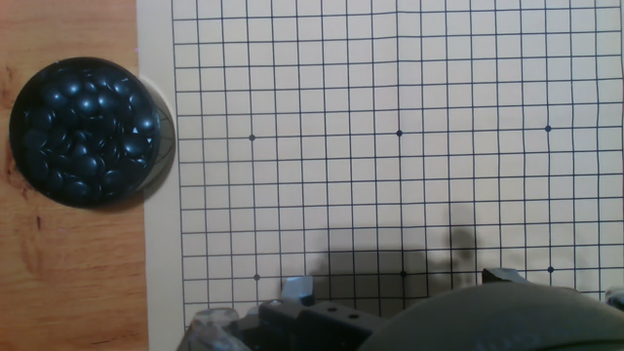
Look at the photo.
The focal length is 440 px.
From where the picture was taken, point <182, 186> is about 0.428 m away.
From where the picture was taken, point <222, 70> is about 0.423 m away.
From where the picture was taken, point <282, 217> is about 0.428 m away.
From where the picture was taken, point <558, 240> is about 0.427 m away.
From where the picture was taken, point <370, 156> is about 0.425 m away.
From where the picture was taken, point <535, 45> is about 0.421 m away.
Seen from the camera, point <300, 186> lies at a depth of 0.427 m.
